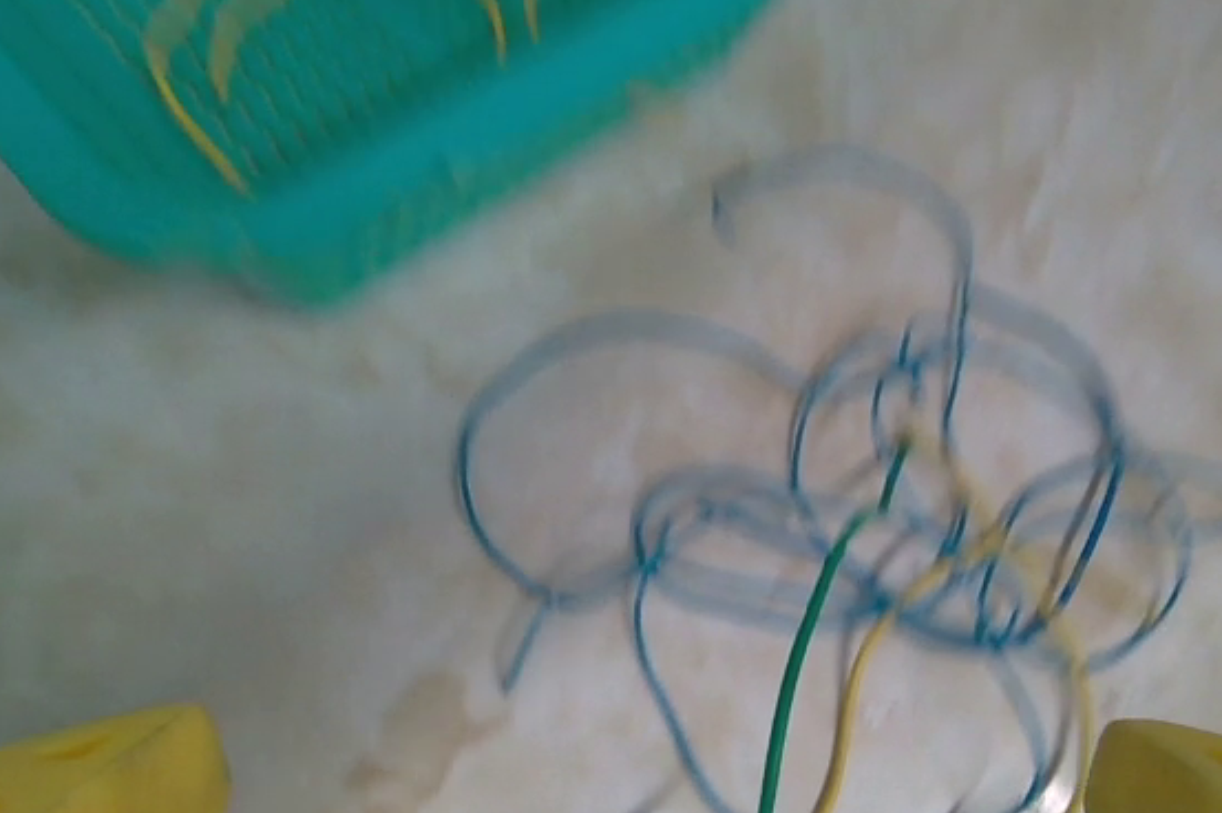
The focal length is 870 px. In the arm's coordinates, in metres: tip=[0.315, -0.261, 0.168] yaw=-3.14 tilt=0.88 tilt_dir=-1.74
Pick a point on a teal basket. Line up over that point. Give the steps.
Teal basket: pixel (372, 107)
Where the gripper would land: (541, 788)
Gap right in the picture ≈ -0.071 m
Gap up in the picture ≈ 0.212 m
Picture right, in the arm's axes = (cos(yaw), sin(yaw)) = (cos(-3.14), sin(-3.14)) = (-1.000, -0.002)
Picture up, in the arm's axes = (-sin(yaw), cos(yaw)) = (0.002, -1.000)
Move = gap right · picture right + gap up · picture up = -0.071 · (-1.000, -0.002) + 0.212 · (0.002, -1.000) = (0.071, -0.212) m
Goal = tip + move = (0.315, -0.261) + (0.071, -0.212) = (0.386, -0.473) m
Length of the move = √(0.071² + (-0.212)²) = 0.224 m
Lined up before moving (within 0.02 m)? 0.224 ≥ 0.02, so no
